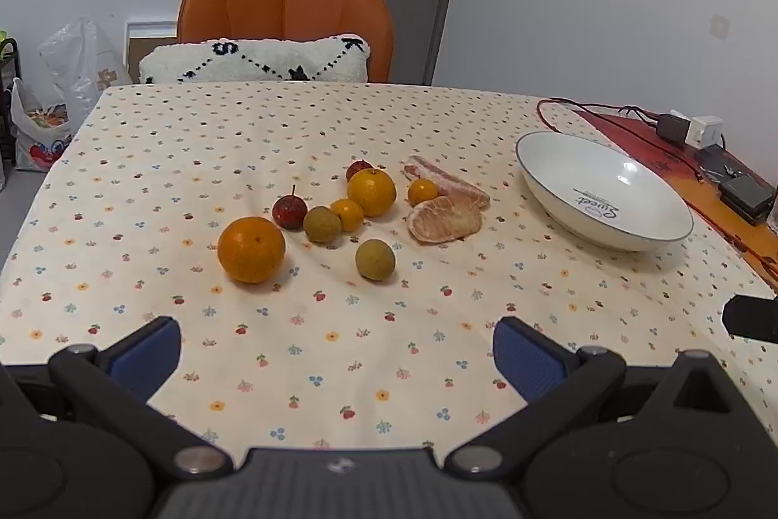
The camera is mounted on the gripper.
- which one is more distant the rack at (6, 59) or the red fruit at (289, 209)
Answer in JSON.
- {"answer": "rack"}
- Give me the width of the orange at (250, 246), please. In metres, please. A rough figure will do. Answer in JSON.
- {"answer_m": 0.04}
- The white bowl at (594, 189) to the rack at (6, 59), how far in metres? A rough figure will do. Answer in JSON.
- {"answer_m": 2.01}
